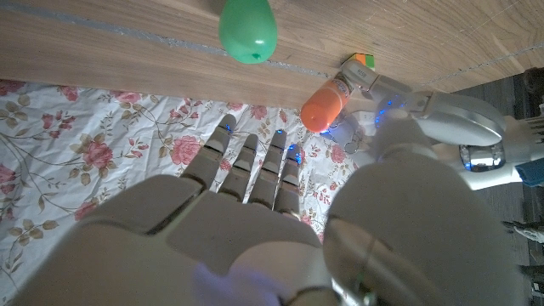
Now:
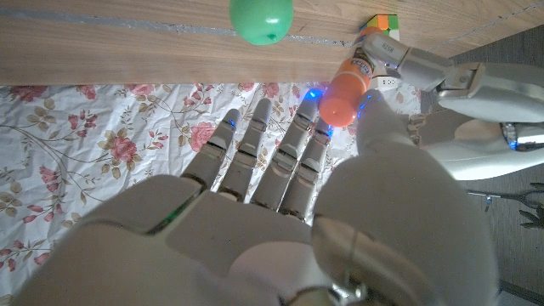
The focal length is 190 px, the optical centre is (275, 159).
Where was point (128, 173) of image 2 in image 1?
[99, 181]
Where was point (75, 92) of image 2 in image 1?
[55, 91]
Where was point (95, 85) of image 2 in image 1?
[79, 87]
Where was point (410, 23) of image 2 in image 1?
[384, 64]
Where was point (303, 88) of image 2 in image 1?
[290, 114]
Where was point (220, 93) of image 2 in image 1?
[208, 110]
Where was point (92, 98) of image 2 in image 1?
[73, 99]
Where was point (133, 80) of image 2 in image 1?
[120, 87]
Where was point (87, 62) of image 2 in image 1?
[74, 63]
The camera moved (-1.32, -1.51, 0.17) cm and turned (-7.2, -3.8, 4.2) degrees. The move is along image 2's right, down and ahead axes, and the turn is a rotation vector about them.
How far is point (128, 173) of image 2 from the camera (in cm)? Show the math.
In image 1: (99, 181)
Lens distortion: small
With the camera's turn undone = (99, 181) rotated by (7.2, 3.8, -4.2) degrees = (124, 168)
Parallax in y = 168 - 173 = -5 px, too small to triangulate
Depth ≈ 49.0 cm
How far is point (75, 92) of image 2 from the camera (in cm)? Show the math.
In image 1: (55, 91)
Lens distortion: small
With the camera's turn undone = (55, 91) rotated by (7.2, 3.8, -4.2) degrees = (68, 85)
Parallax in x = 68 - 75 = -7 px, too small to triangulate
Depth ≈ 44.1 cm
